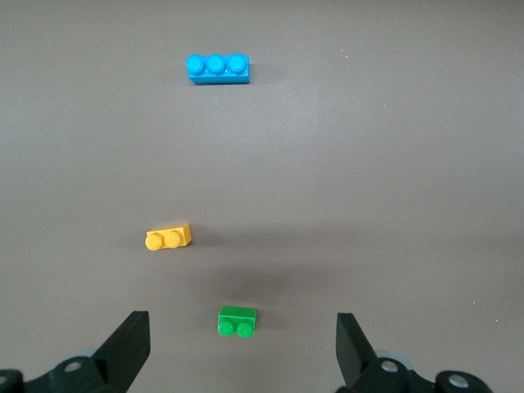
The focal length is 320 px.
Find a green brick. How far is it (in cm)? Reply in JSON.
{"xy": [235, 319], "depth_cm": 53.2}
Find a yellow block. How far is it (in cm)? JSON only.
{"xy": [172, 237], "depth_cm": 51.1}
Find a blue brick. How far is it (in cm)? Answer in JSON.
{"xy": [215, 69], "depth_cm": 48.3}
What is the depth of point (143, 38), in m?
0.521
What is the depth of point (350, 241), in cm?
55.3
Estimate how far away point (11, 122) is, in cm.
54.1
